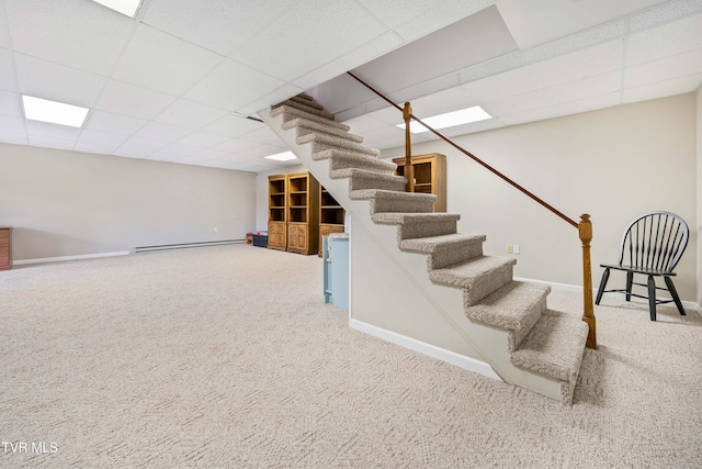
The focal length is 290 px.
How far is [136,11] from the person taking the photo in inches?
73.7

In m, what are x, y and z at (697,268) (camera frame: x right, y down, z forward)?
(3.57, 0.35, 3.01)

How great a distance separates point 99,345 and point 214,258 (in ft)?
13.7

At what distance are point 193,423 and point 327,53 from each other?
101 inches

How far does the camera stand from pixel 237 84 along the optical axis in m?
2.82

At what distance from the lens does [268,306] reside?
10.1 ft

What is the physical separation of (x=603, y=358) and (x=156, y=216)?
8443 millimetres

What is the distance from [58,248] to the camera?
5945 mm

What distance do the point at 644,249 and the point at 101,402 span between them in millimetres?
4938

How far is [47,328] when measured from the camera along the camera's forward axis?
8.13ft

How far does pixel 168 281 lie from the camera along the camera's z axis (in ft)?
13.7

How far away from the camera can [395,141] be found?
203 inches

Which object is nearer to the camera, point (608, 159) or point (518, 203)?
point (608, 159)

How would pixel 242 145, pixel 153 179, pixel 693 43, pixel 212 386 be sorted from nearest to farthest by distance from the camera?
1. pixel 212 386
2. pixel 693 43
3. pixel 242 145
4. pixel 153 179

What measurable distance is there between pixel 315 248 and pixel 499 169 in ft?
13.9

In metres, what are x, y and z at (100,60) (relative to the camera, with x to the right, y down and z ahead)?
(-2.10, -1.45, 2.44)

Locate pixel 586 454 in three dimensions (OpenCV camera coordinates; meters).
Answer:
(0.97, 0.90, 1.20)

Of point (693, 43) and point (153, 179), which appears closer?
point (693, 43)

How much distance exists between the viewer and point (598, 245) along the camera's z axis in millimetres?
3594

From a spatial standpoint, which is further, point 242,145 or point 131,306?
point 242,145

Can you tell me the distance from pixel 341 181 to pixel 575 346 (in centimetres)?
196

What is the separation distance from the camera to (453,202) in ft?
15.8

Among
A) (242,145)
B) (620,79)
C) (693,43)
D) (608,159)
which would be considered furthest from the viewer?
(242,145)
